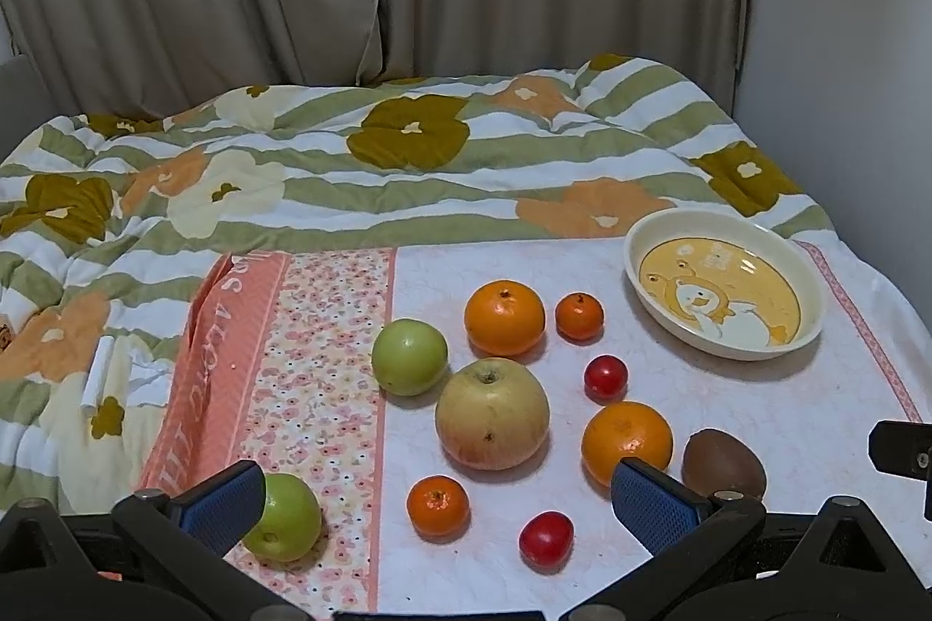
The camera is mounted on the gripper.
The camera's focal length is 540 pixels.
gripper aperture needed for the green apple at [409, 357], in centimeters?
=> It measures about 5.5 cm.
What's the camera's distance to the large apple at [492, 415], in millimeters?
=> Maybe 316 mm.
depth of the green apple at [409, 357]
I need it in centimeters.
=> Roughly 37.3 cm from the viewpoint.
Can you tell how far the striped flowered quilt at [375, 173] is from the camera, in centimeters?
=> 99.6 cm from the camera.
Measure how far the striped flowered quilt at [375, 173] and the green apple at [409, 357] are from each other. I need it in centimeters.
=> It's about 71.4 cm.
